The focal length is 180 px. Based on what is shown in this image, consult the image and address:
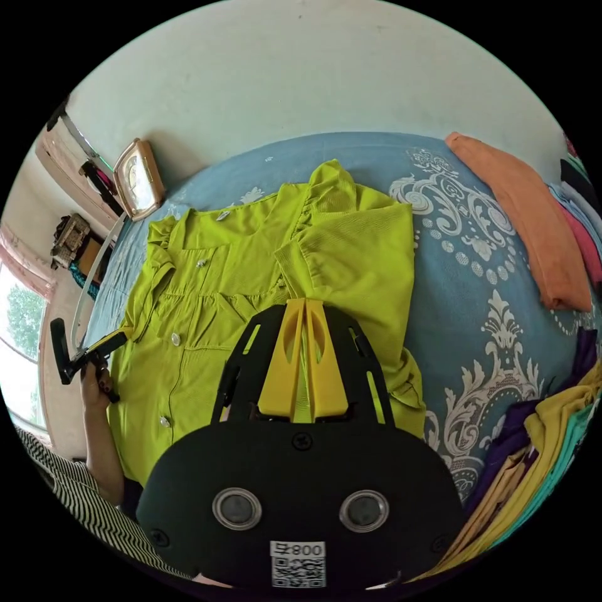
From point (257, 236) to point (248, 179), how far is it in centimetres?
27.2

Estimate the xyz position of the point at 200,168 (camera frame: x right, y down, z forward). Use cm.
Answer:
(-49.5, -65.5, 60.2)

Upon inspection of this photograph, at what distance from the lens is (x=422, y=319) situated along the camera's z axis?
0.180m

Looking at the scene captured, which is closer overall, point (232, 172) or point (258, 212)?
point (258, 212)

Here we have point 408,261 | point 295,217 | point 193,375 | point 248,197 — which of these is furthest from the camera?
point 248,197

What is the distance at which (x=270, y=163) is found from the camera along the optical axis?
40.7 centimetres

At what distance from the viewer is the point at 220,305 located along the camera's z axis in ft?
0.869

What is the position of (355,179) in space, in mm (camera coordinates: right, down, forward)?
(105, -259, 295)

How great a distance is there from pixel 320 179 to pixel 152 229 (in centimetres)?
51.0

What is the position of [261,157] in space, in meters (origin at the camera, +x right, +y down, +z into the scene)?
(-0.136, -0.479, 0.441)

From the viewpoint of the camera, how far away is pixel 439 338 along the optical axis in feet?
0.546

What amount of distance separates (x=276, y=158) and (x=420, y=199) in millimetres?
418

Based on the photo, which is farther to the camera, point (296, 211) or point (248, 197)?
point (248, 197)

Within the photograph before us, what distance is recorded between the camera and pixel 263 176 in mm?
387

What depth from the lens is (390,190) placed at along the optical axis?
0.864ft

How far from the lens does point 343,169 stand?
25.3 cm

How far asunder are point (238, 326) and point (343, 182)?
0.952 feet

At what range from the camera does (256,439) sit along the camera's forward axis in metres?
0.044

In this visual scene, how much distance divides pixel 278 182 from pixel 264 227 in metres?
0.164

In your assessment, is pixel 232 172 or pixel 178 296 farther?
pixel 232 172

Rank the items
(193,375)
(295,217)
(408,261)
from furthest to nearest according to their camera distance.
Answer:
(295,217) → (193,375) → (408,261)

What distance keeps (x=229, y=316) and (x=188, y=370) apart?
0.376 ft

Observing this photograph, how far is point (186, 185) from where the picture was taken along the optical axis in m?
0.582
